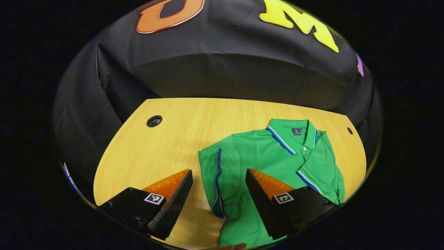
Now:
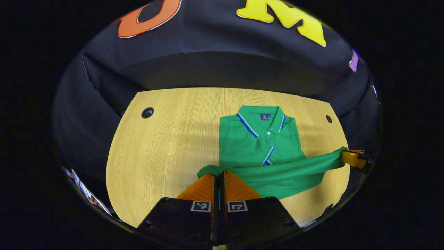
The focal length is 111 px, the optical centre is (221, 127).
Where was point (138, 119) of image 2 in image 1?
[142, 127]
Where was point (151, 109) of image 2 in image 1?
[159, 117]
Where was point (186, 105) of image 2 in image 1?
[203, 116]
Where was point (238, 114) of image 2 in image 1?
[268, 128]
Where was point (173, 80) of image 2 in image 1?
[189, 87]
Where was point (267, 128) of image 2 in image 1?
[302, 143]
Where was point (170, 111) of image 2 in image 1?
[182, 121]
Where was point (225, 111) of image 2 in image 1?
[252, 124]
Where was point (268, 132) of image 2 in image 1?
[304, 148]
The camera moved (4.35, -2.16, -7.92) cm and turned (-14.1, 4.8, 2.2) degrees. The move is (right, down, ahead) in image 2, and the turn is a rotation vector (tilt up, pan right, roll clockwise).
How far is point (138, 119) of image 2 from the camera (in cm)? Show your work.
Same point in image 1: (142, 127)
Lens distortion: too large to triangulate
Depth: about 33.0 cm
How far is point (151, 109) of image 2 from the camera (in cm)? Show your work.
Same point in image 1: (159, 117)
Lens distortion: too large to triangulate
Depth: about 35.5 cm
